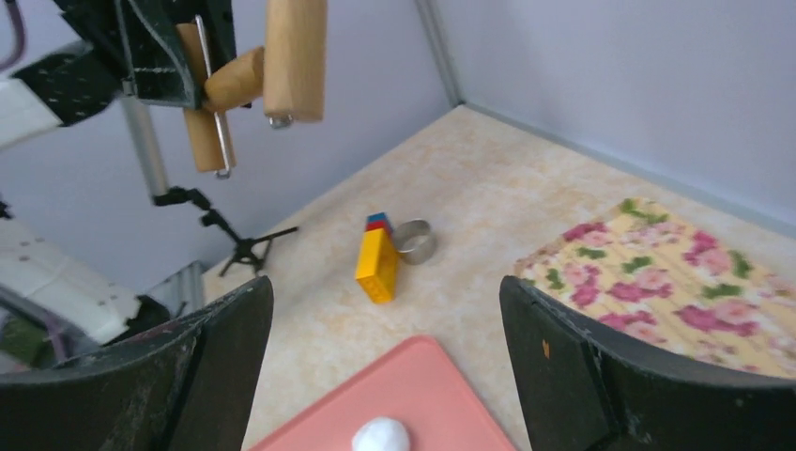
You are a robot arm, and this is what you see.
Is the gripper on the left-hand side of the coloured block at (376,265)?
Nope.
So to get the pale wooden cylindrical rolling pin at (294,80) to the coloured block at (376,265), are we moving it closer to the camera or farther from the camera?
Farther.
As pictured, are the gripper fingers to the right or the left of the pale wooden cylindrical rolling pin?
Right.
